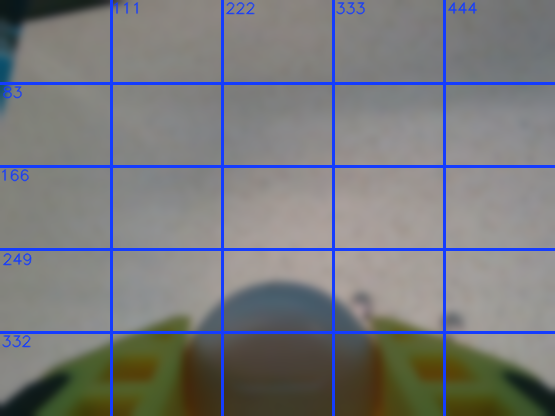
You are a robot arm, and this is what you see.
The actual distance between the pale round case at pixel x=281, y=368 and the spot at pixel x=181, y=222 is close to 12.9 inches.
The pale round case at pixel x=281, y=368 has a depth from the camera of 2.9 inches.
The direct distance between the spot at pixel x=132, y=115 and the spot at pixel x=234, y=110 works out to 5.7 inches.
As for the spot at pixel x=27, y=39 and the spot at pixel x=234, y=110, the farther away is the spot at pixel x=27, y=39.
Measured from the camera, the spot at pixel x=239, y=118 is 15.1 inches away.
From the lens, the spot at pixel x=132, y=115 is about 17.0 inches away.
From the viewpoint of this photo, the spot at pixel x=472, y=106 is 12.3 inches away.
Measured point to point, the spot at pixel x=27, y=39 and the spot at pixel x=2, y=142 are 6.7 inches apart.
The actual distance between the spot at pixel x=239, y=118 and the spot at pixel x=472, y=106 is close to 9.3 inches.
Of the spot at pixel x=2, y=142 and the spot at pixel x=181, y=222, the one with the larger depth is the spot at pixel x=2, y=142.
